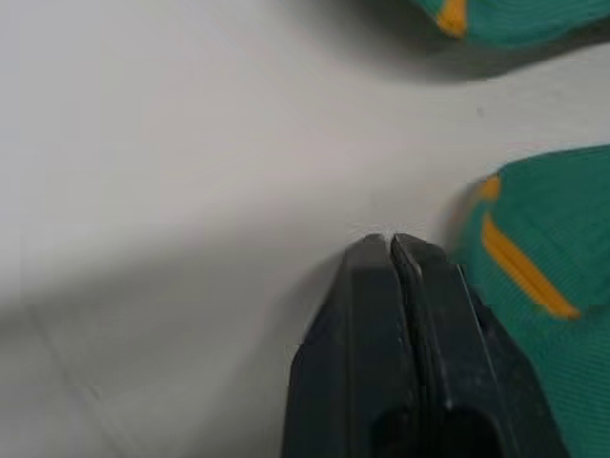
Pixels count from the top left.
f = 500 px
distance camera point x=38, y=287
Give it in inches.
3.5 inches.
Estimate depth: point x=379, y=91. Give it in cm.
11.2 centimeters.
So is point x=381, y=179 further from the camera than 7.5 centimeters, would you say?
Yes.
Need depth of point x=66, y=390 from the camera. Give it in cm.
8.4 centimeters.
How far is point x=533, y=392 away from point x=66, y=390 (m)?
0.071 meters.
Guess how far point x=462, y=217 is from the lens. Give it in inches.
4.1 inches.
